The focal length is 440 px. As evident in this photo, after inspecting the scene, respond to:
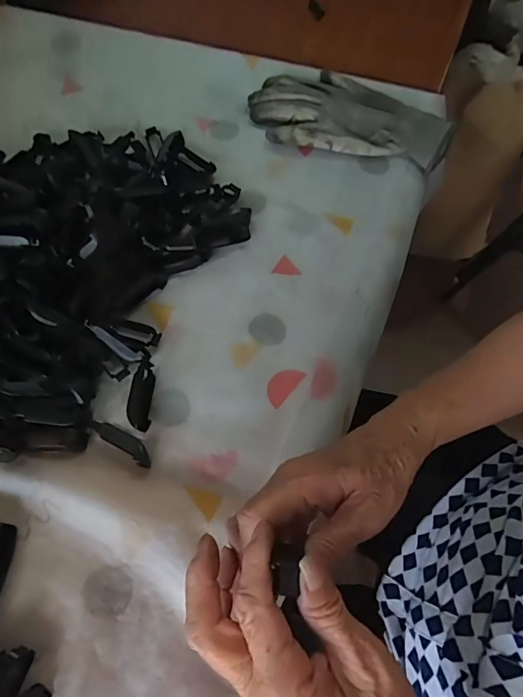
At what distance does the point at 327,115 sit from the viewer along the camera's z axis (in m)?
0.488

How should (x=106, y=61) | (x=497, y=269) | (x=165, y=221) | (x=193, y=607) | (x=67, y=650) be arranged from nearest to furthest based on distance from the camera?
(x=193, y=607), (x=67, y=650), (x=165, y=221), (x=106, y=61), (x=497, y=269)

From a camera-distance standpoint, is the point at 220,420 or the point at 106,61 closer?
the point at 220,420

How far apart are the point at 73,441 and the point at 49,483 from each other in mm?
36

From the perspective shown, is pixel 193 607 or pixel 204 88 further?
pixel 204 88

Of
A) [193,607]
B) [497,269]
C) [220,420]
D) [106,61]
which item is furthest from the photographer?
[497,269]

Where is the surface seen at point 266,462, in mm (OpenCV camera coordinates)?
(3, 87, 331)

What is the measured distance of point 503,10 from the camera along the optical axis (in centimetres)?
77.3

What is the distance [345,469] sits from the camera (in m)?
0.255

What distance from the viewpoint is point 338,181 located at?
18.54 inches

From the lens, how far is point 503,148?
0.871 meters

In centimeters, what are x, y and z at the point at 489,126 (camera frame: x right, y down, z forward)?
(38.8, -37.6, 80.2)

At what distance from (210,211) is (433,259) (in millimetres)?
861

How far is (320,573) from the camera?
0.686 ft

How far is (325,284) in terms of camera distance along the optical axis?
415 millimetres

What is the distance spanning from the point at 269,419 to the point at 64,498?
160mm

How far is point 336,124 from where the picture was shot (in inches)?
19.13

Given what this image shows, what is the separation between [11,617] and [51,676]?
0.046m

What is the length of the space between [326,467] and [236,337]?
6.23 inches

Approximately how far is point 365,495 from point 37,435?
0.239 metres

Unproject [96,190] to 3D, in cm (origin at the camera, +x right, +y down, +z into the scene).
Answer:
(-15.3, -14.5, 41.8)

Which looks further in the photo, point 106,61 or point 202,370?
point 106,61

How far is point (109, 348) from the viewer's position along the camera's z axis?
355mm
